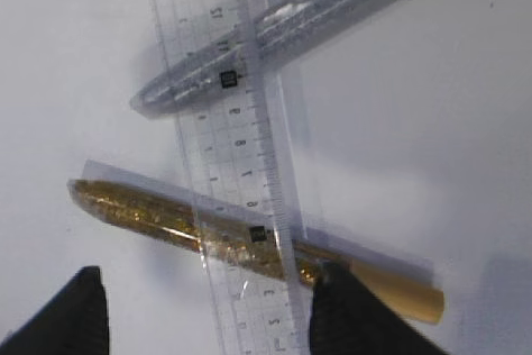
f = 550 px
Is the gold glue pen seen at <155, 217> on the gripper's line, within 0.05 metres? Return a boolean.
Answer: True
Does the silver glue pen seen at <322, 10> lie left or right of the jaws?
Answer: Right
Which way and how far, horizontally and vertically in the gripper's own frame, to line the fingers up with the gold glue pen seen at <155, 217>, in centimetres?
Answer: 1.6 centimetres to the left; 2.0 centimetres down
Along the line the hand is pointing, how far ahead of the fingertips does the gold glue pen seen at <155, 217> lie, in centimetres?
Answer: 6.3 centimetres
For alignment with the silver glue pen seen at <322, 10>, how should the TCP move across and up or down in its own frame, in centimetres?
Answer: 3.7 centimetres to the right; 4.6 centimetres up
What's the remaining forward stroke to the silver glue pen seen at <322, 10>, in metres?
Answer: 0.072 metres
